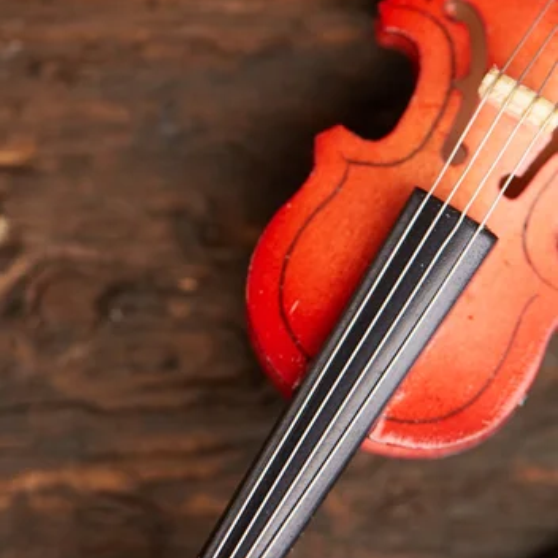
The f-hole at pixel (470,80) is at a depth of 0.18 m.
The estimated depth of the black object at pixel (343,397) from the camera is 0.17 m.
